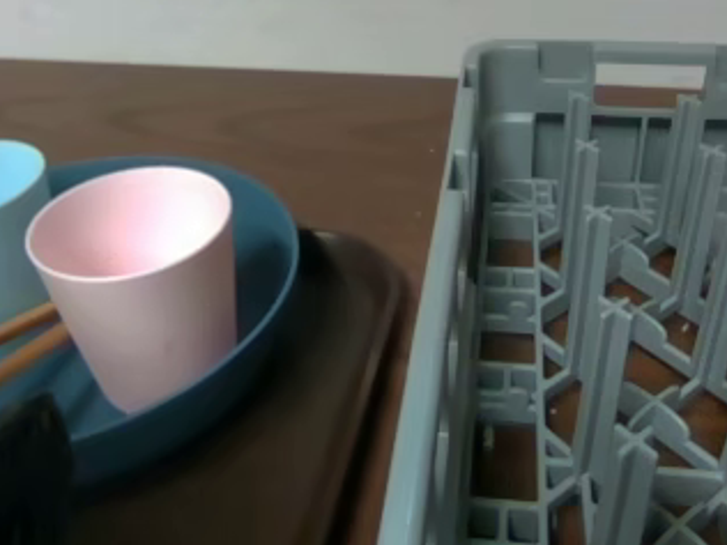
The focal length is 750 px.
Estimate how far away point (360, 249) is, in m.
0.398
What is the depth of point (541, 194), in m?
0.420
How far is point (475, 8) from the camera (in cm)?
56.8
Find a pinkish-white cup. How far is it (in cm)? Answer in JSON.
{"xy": [132, 233], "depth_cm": 31.2}
